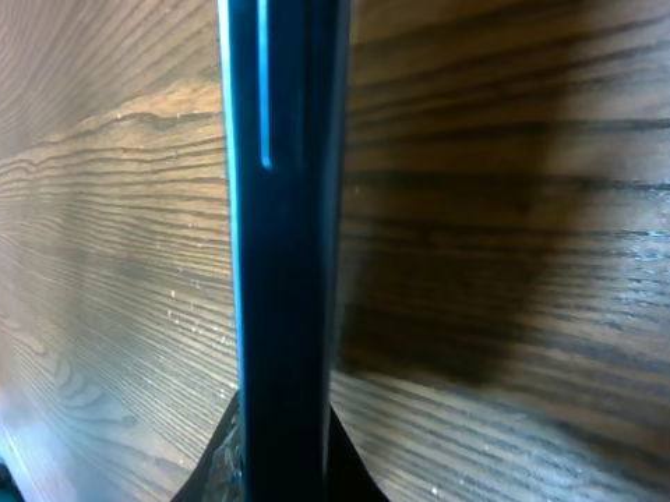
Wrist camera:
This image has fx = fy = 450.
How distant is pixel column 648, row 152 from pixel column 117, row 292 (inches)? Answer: My estimate is 9.2 inches.
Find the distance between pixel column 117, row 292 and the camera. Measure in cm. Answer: I'd say 23.5 centimeters.
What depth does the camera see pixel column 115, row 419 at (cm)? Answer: Roughly 26.7 centimeters from the viewpoint.
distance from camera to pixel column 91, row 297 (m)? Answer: About 0.265 meters.
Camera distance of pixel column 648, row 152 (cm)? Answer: Maybe 7.6 centimeters.
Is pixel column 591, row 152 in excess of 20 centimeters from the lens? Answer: no
